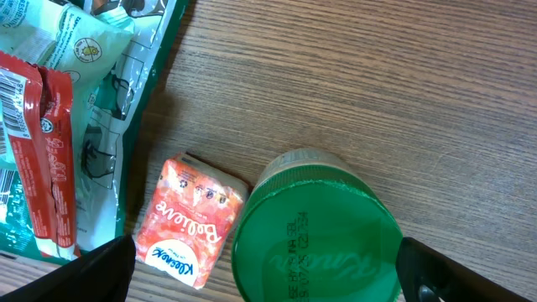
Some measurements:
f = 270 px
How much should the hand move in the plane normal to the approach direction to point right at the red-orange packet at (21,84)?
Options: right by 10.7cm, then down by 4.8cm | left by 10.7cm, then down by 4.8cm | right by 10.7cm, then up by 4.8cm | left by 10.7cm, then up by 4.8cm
left by 10.7cm, then up by 4.8cm
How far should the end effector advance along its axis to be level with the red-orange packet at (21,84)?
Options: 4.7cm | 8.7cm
4.7cm
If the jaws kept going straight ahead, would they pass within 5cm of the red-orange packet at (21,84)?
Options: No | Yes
No
